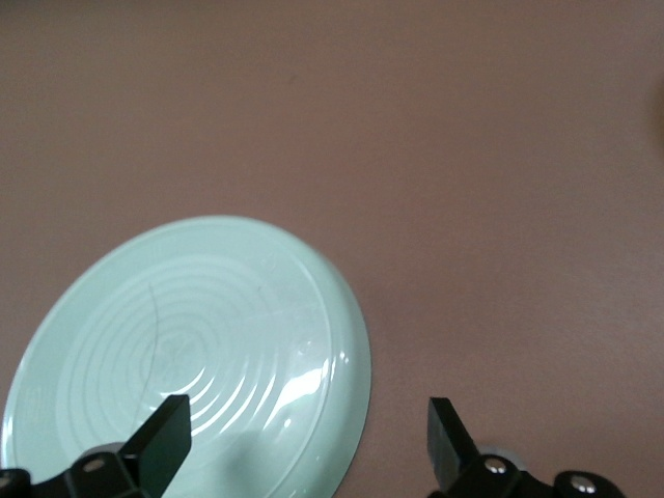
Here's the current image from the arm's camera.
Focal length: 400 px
My fingers need to get to the plate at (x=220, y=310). Left or right, up or down, forward or back, by how much each?
A. left 47 mm; up 31 mm; forward 37 mm B. right 47 mm; up 31 mm; forward 37 mm C. right 47 mm; down 31 mm; forward 37 mm D. left 47 mm; down 31 mm; forward 37 mm
Answer: A. left 47 mm; up 31 mm; forward 37 mm
